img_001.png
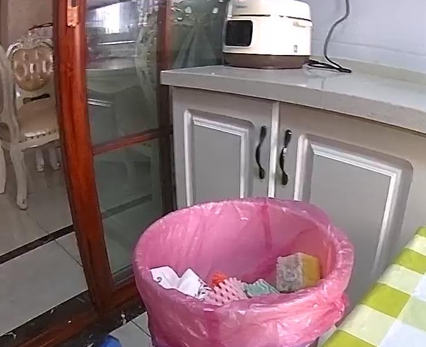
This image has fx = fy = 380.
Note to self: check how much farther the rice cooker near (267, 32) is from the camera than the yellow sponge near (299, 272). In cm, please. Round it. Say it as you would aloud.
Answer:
fifty-eight centimetres
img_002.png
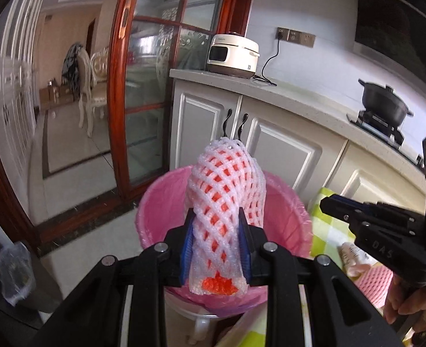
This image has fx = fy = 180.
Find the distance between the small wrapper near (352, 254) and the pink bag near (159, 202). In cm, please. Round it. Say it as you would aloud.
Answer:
thirty-six centimetres
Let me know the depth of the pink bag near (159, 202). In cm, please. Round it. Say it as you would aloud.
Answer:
twenty-seven centimetres
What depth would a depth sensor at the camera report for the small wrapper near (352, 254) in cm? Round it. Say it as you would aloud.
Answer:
twenty-three centimetres
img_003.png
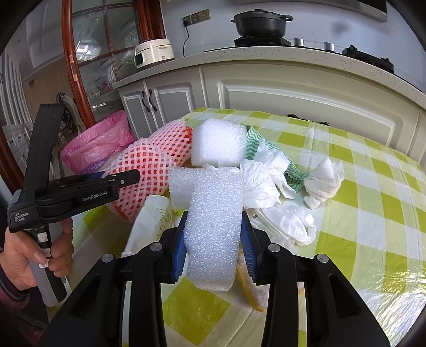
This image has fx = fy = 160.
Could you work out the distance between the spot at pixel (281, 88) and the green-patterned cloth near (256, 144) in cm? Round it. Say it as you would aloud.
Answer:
thirty centimetres
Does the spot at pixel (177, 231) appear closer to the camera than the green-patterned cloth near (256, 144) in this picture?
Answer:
yes
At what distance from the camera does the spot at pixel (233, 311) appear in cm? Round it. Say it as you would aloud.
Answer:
eleven centimetres
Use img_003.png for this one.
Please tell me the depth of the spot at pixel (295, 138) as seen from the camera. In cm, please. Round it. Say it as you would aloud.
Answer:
thirty-two centimetres
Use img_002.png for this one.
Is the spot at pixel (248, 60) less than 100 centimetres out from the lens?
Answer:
yes
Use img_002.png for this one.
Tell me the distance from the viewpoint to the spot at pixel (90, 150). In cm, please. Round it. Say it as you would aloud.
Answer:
one hundred forty-nine centimetres
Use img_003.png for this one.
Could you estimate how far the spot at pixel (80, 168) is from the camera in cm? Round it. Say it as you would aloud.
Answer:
thirty-two centimetres
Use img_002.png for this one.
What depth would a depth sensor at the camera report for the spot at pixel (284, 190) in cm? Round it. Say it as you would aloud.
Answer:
twenty-nine centimetres
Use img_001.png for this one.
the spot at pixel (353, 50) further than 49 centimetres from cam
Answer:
yes
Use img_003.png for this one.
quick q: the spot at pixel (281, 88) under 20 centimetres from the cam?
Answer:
no
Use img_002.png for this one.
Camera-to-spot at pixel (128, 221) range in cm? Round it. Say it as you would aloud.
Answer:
ninety-five centimetres
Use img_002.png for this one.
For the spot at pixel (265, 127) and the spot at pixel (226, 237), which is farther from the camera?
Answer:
the spot at pixel (265, 127)
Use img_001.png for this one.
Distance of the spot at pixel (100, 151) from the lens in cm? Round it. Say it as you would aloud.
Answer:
one hundred fifteen centimetres
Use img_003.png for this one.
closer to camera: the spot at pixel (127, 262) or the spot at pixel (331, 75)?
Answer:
the spot at pixel (127, 262)
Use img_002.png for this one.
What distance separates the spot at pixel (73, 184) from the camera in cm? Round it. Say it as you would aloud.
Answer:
one hundred seven centimetres
